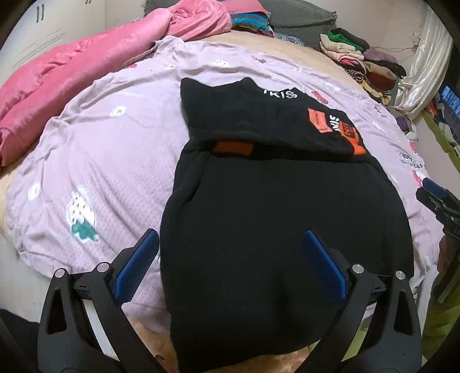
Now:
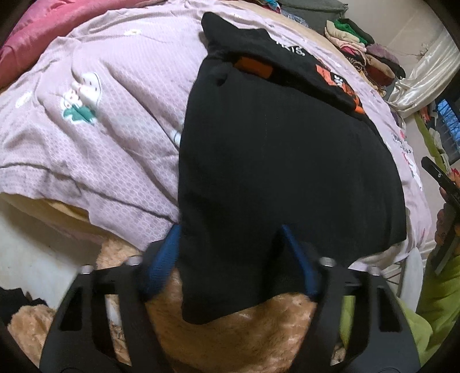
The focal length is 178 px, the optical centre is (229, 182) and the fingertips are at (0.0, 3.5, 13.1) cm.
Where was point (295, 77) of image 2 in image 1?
[279, 147]
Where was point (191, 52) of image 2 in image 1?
[171, 138]
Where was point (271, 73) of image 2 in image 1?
[252, 149]
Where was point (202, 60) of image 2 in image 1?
[180, 153]
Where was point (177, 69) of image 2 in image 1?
[156, 173]
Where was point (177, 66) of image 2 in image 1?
[156, 168]
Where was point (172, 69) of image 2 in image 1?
[151, 174]
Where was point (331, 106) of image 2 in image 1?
[324, 161]
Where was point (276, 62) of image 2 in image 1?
[257, 138]
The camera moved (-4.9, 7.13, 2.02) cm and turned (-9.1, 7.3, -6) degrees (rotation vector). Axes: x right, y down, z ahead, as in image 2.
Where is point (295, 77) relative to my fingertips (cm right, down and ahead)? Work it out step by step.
In image 1: (279, 147)
Lens distortion: too large to triangulate
Depth by eye ~ 20.7 cm
Right of the camera ~ 9.3 cm
Down from the camera ~ -15.0 cm
From the fingertips = (right, down, depth) - fingertips = (9.3, -15.0, 20.7) - (0.0, 3.5, 13.1) = (9.3, -18.5, 7.6) cm
If I closed now, would that point be between the fingertips? no
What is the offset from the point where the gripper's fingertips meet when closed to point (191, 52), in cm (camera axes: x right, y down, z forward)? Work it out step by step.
In image 1: (171, 138)
Lens distortion: too large to triangulate
Depth by eye ~ 18.7 cm
Right of the camera ~ -5.2 cm
Down from the camera ~ -17.6 cm
From the fingertips = (right, down, depth) - fingertips = (-5.2, -17.6, 18.7) - (0.0, 3.5, 13.1) = (-5.2, -21.1, 5.6) cm
If I closed now, would that point be between the fingertips? no
